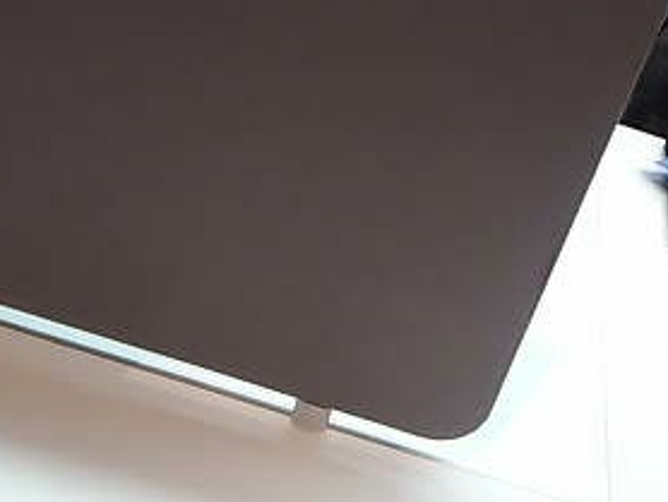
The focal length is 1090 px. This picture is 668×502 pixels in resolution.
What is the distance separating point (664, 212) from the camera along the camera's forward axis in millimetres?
1101

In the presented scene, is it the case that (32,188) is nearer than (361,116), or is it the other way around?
(361,116)

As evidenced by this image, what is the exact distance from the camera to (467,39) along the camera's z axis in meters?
0.518

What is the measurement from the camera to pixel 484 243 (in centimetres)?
57.3

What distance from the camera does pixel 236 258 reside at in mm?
610

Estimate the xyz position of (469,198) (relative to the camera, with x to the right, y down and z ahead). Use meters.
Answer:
(0.070, -0.027, 0.561)

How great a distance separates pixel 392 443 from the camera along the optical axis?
679 millimetres

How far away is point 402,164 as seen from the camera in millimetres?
559

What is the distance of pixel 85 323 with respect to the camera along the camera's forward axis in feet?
2.153

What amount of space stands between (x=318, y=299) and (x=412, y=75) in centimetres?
14.5

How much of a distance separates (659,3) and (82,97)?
289mm

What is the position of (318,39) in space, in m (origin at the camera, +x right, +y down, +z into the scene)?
(-0.007, -0.101, 0.534)

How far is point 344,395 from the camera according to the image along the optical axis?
645 mm

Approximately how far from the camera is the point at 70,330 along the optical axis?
698 mm

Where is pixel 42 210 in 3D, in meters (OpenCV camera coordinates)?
(-0.161, -0.022, 0.620)

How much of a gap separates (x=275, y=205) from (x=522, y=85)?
14.7cm

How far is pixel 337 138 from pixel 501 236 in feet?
0.325

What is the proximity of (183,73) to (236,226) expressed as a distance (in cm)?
8.8

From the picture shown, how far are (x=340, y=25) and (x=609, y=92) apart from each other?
13.2cm
